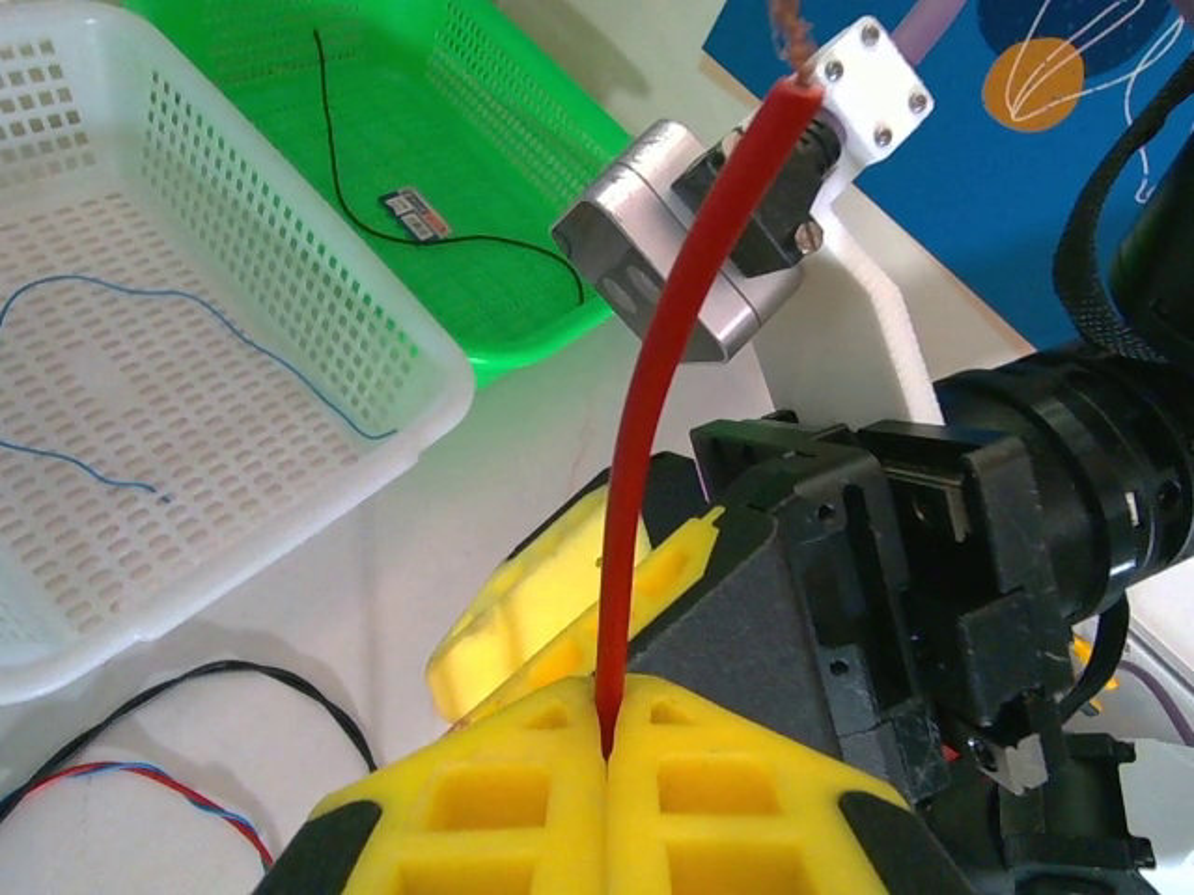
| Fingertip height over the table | 13 in. |
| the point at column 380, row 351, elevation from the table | 3 in. |
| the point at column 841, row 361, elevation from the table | 13 in. |
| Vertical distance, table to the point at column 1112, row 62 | 12 in. |
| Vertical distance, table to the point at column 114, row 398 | 0 in. |
